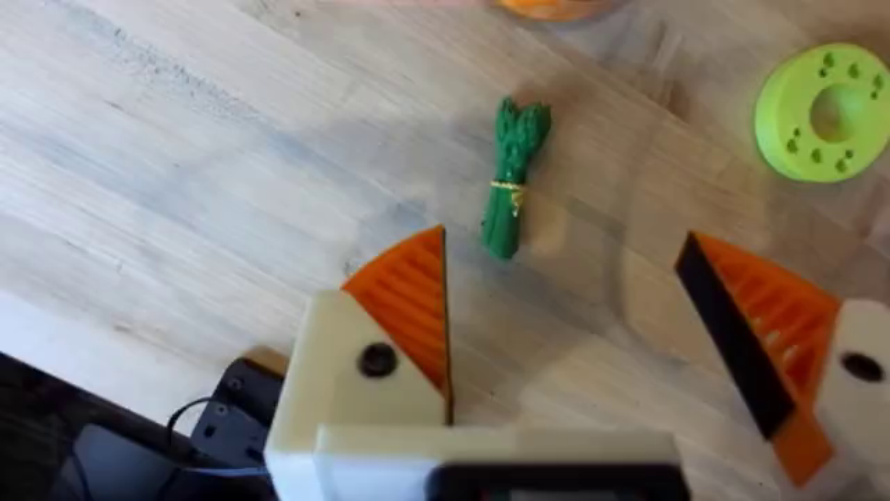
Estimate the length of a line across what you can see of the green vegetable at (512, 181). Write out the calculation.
Physical span ≈ 10.0 cm
Edge pixels: (500, 257), (525, 106)
Apparent span = √((525 − 500)² + (257 − 106)²) = 153 px
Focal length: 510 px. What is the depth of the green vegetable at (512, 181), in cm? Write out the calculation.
Depth = focal length × physical span ÷ apparent span = 510 × 10.0 ÷ 153 = 33.3 cm
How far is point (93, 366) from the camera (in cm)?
34.2
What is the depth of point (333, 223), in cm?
34.3
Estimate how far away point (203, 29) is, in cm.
32.7
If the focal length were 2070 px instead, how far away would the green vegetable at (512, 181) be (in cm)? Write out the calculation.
Depth = focal length × physical span ÷ apparent span = 2070 × 10.0 ÷ 153 = 135.3 cm
